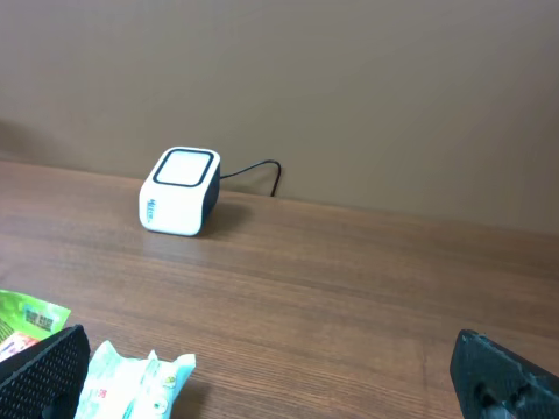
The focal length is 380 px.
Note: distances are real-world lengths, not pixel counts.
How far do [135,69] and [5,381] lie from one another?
0.62 meters

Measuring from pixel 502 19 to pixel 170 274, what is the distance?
51.4 cm

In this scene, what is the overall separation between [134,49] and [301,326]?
0.49 metres

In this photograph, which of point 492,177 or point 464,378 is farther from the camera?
point 492,177

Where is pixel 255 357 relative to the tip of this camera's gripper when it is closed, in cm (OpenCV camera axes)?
(-1.8, 9.5, 23.4)

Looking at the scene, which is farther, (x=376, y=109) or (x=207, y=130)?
(x=207, y=130)

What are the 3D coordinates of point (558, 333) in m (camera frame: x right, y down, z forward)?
(0.279, 0.124, 0.381)

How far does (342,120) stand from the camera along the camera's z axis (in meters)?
0.57

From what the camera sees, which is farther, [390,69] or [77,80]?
[77,80]

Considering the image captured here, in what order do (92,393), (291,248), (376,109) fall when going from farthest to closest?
1. (376,109)
2. (291,248)
3. (92,393)

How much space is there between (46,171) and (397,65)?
0.63m

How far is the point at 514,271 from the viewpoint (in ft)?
1.57

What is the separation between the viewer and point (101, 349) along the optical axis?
0.28 m

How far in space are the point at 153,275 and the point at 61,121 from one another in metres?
0.42

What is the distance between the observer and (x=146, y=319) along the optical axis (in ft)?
1.19

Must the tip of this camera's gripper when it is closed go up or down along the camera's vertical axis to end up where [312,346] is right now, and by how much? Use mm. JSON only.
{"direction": "down", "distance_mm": 90}

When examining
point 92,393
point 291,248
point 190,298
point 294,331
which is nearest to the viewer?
point 92,393

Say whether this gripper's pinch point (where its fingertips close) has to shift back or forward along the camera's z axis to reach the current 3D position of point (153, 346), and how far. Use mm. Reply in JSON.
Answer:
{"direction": "forward", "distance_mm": 237}

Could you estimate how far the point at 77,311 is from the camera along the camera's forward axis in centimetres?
36.5

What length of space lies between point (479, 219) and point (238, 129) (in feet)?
1.33

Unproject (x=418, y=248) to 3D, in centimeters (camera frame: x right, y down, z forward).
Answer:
(18.9, 5.3, 51.7)

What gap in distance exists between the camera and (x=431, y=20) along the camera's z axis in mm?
491

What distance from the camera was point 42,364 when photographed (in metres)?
0.07

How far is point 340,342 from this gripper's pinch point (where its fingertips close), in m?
0.28

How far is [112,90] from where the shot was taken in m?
0.62

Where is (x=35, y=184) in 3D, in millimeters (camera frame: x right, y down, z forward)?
(-417, -43, 631)

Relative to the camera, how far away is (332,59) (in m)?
0.54
